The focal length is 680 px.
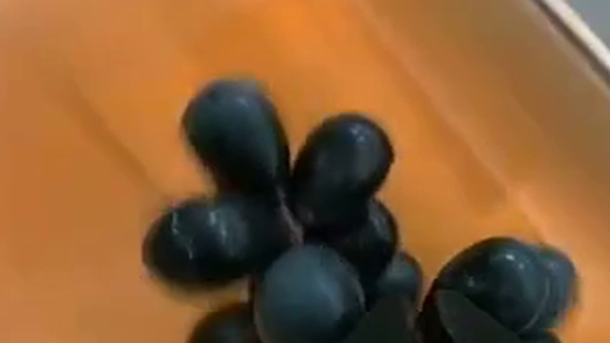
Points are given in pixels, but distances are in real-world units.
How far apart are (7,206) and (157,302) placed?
59 millimetres

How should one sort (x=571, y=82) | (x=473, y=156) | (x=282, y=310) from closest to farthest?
(x=282, y=310) < (x=571, y=82) < (x=473, y=156)

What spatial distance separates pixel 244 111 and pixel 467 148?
140mm

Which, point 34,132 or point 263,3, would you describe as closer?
point 34,132

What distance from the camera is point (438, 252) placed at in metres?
0.23

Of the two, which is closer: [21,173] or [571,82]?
[571,82]

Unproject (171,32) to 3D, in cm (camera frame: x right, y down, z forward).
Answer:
(-4.8, -5.0, 25.6)

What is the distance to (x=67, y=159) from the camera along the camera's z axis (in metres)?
0.24

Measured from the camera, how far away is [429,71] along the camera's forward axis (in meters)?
0.25

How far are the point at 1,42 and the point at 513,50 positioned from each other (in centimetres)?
17.6

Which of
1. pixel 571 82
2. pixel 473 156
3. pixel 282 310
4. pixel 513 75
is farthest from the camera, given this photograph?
pixel 473 156

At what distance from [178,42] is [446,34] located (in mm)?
97

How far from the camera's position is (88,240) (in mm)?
228

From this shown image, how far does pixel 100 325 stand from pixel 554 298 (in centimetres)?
15.2

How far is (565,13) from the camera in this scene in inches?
10.51

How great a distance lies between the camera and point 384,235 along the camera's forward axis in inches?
5.09

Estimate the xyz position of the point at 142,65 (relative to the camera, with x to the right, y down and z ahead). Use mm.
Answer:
(-57, -37, 251)

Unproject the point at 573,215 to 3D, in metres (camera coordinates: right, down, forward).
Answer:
(0.093, 0.015, 0.226)

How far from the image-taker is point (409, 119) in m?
0.25

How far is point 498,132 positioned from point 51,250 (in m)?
0.16

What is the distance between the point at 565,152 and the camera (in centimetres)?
21.7

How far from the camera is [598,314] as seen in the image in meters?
0.21

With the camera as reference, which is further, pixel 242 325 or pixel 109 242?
pixel 109 242
